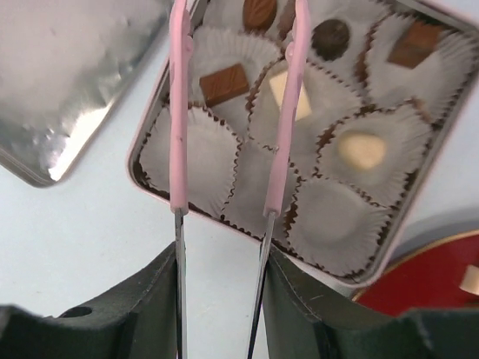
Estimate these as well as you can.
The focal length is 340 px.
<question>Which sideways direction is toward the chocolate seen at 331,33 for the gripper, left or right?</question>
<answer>right</answer>
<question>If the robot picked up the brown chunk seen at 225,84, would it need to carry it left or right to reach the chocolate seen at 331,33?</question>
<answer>right</answer>
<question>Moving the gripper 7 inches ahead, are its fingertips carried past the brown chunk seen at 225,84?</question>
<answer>yes</answer>
